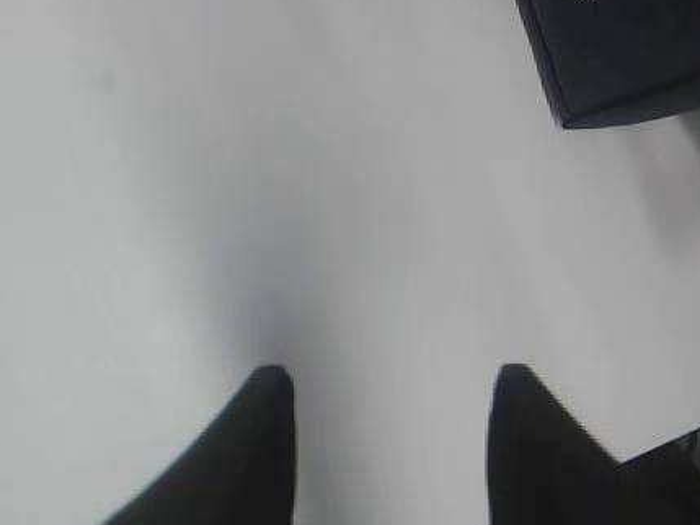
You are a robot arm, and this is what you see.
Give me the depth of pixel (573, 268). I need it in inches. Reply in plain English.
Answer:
Looks like 16.3 inches.
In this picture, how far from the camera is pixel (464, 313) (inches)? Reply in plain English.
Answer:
It's about 16.1 inches away.
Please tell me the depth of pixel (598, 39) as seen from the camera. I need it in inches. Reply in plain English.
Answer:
Roughly 12.7 inches from the viewpoint.
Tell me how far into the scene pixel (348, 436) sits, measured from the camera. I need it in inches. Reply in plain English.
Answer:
It's 16.1 inches away.
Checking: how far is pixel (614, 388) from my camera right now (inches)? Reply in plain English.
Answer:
16.5 inches from the camera.
